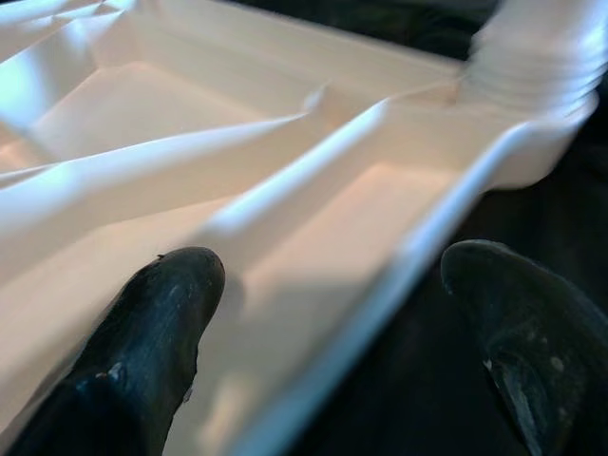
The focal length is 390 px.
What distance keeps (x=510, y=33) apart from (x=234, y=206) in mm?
135

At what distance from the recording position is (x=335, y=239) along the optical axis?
145 millimetres

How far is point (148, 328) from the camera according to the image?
6.4cm

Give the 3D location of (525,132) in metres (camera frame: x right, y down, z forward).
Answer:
(0.094, -0.038, 0.161)

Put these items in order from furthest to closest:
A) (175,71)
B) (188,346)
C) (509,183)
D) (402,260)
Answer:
(175,71) → (509,183) → (402,260) → (188,346)

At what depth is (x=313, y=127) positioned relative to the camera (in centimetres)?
20.1

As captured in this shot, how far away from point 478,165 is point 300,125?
0.09m

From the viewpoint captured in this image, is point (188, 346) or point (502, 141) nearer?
point (188, 346)

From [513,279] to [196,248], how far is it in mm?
72

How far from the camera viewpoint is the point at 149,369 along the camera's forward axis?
61 millimetres

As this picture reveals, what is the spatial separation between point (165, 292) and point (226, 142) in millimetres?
126

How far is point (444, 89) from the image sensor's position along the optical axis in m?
0.19

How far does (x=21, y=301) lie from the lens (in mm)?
129

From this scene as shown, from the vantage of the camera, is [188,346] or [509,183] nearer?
[188,346]

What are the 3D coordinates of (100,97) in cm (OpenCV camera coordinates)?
(-12.7, -7.8, 23.5)

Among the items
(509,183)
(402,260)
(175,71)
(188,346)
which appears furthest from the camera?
(175,71)

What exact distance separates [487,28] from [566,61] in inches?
1.38

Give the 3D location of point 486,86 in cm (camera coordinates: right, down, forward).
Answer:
(8.2, -6.2, 17.2)

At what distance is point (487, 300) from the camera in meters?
0.08

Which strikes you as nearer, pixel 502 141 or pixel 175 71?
pixel 502 141

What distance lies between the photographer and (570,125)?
166 mm

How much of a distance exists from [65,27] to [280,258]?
0.25 meters

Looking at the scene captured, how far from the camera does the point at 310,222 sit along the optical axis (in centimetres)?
15.3
